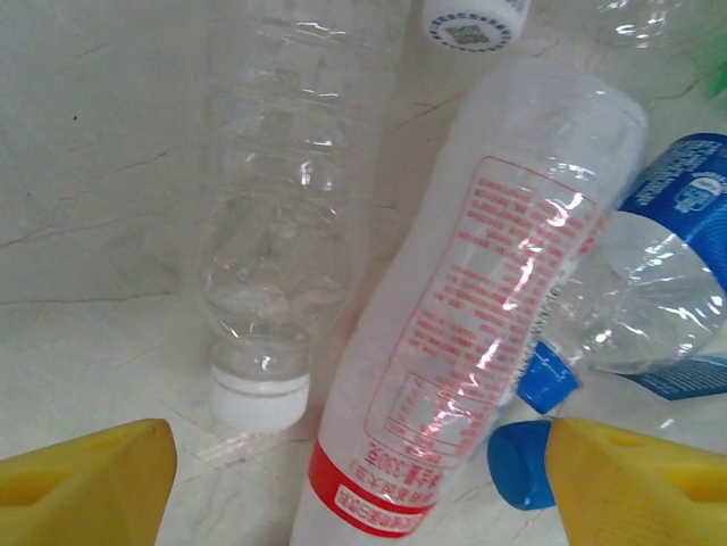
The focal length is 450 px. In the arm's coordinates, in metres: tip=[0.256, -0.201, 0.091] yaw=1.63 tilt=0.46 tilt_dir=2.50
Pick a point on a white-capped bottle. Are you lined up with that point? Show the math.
White-capped bottle: at (273, 228)
Where the gripper would land: (313, 373)
Error right in the image ≈ -0.008 m
Error up in the image ≈ 0.045 m
Image right, in the arm's axes = (cos(yaw), sin(yaw)) = (cos(1.63), sin(1.63)) = (-0.059, 0.998)
Image up, in the arm's axes = (-sin(yaw), cos(yaw)) = (-0.998, -0.059)
Move = error right · image right + error up · image up = -0.008 · (-0.059, 0.998) + 0.045 · (-0.998, -0.059) = (-0.044, -0.011) m
New position = tip + move = (0.256, -0.201) + (-0.044, -0.011) = (0.212, -0.212) m
Distance to move = √((-0.044)² + (-0.011)²) = 0.045 m
Lined up (within 0.02 m)? 0.045 ≥ 0.02, so no
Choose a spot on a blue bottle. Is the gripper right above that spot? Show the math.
Blue bottle: at (676, 216)
Where the gripper would land: (313, 373)
Error right in the image ≈ 0.118 m
Error up in the image ≈ 0.047 m
Image right, in the arm's axes = (cos(yaw), sin(yaw)) = (cos(1.63), sin(1.63)) = (-0.059, 0.998)
Image up, in the arm's axes = (-sin(yaw), cos(yaw)) = (-0.998, -0.059)
Move = error right · image right + error up · image up = 0.118 · (-0.059, 0.998) + 0.047 · (-0.998, -0.059) = (-0.054, 0.115) m
New position = tip + move = (0.256, -0.201) + (-0.054, 0.115) = (0.202, -0.086) m
Distance to move = √((-0.054)² + 0.115²) = 0.127 m
Lined up (within 0.02 m)? 0.127 ≥ 0.02, so no
